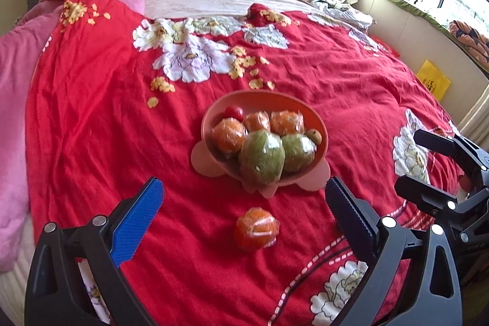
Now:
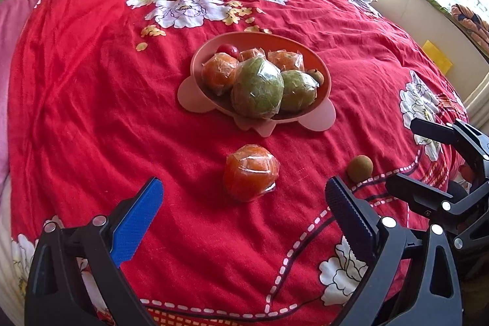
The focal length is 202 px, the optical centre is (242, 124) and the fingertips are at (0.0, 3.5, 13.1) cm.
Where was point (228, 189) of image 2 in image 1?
[238, 244]
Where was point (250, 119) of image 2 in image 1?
[256, 184]
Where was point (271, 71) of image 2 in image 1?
[274, 145]
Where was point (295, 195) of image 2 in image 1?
[292, 245]
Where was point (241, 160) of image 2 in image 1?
[249, 226]
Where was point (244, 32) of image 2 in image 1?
[249, 91]
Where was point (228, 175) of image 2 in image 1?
[238, 234]
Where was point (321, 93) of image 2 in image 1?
[318, 153]
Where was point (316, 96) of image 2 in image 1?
[313, 158]
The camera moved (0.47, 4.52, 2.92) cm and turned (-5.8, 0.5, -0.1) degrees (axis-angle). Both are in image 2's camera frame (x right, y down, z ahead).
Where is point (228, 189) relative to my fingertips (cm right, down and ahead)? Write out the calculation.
Match in image 1: (238, 244)
Lens distortion: too large to triangulate
Estimated depth ≈ 14.1 cm
Right of the camera ≈ -1.1 cm
Down from the camera ≈ 4.7 cm
Offset = (right, down, depth) - fingertips = (-1.1, 4.7, 14.1) - (0.0, 3.5, 13.1) = (-1.1, 1.2, 1.0) cm
Between the fingers? maybe
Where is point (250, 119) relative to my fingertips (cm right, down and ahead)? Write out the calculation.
Match in image 1: (256, 184)
Lens distortion: small
With the camera's turn undone = (256, 184) rotated by (5.8, -0.5, 0.1) degrees = (254, 162)
Disparity in y = 162 - 119 = 43 px
Pixels from centre = 162 - 124 = 38 px
Depth = (focal length * move down - pixels from centre * move ahead) / disparity = (202 * 4.52 - 38 * 2.92) / 43 = (913.04 - 110.96) / 43 = 802.08 / 43 = 18.7 cm
Right of the camera = (x - centre x) * depth / focal length = (250 - 242) * 18.7 / 202 = 0.7 cm
Down from the camera = (y - centre y) * depth / focal length = (119 - 124) * 18.7 / 202 = -0.5 cm
Offset = (right, down, depth) - fingertips = (0.7, -0.5, 18.7) - (0.0, 3.5, 13.1) = (0.7, -4.0, 5.6) cm
Between the fingers? no
